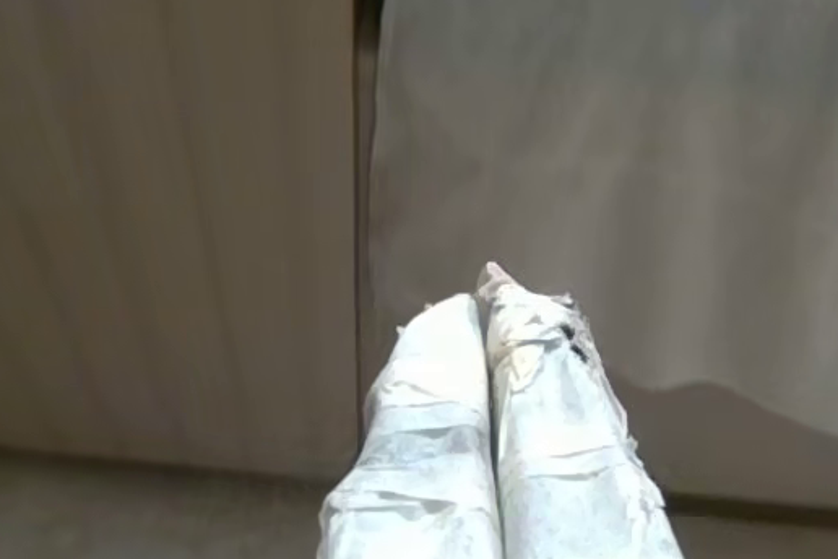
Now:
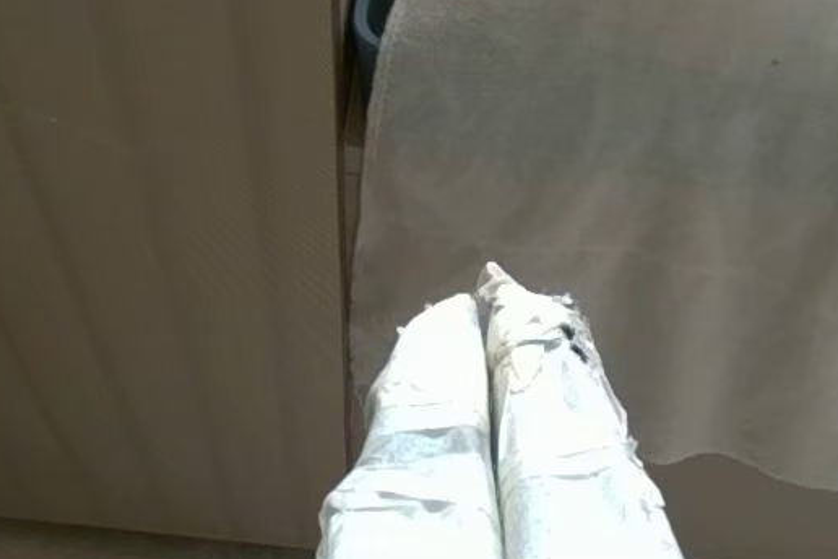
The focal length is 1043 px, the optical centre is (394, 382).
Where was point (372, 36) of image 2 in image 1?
out of view
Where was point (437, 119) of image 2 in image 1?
[445, 25]
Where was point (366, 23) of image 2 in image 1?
out of view
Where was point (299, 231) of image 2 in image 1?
[316, 137]
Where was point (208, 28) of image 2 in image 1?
out of view
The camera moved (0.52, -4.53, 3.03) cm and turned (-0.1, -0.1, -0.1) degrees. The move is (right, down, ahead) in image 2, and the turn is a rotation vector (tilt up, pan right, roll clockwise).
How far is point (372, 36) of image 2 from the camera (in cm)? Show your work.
In image 1: out of view, so can't triangulate
Estimated depth: about 35.7 cm
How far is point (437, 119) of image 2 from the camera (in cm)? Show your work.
In image 1: (445, 25)
Lens distortion: small
Corrected for the turn = (445, 25) rotated by (0.1, 0.1, 0.1) degrees = (447, 23)
Shift in y = 23 - 119 = -96 px
Pixels from centre = 23 - 382 = -359 px
Depth = (focal length * move down - pixels from centre * move ahead) / shift = (1043 * (-4.53) - (-359) * 3.03) / (-96) = (-4724.79 - (-1087.77)) / (-96) = -3637.02 / (-96) = 37.9 cm
